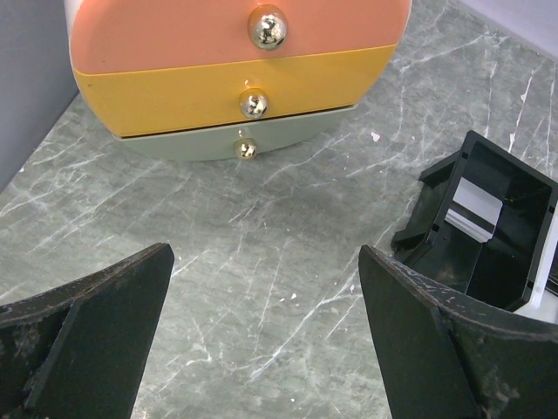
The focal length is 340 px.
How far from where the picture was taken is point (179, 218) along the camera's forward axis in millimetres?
364

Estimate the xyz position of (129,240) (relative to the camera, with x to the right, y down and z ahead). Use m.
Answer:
(-0.153, 0.029, 0.350)

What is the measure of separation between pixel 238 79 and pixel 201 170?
16.1cm

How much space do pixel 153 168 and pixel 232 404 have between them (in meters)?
0.256

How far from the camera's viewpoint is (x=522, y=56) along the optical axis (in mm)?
509

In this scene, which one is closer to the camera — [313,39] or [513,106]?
[313,39]

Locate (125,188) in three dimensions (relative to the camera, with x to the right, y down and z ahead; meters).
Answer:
(-0.162, -0.024, 0.361)

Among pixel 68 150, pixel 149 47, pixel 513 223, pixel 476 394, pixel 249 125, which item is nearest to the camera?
pixel 476 394

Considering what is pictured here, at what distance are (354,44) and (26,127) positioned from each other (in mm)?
338

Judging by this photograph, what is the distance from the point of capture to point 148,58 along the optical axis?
0.198 meters

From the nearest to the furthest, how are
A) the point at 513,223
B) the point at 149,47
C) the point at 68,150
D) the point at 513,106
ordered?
the point at 149,47 → the point at 68,150 → the point at 513,223 → the point at 513,106

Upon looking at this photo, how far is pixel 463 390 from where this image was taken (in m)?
0.075

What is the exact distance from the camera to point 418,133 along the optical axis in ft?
1.455

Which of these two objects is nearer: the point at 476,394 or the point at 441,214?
the point at 476,394

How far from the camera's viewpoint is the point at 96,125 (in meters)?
0.371

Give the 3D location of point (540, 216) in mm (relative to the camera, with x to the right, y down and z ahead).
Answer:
(283, 5, 364)

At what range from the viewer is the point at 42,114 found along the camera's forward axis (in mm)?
361

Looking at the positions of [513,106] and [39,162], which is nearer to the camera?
[39,162]

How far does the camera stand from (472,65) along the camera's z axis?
486 millimetres

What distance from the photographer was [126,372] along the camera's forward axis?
113 millimetres

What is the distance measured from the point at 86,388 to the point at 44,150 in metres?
0.347

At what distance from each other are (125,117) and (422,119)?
368 millimetres

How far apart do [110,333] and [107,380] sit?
1.4 centimetres
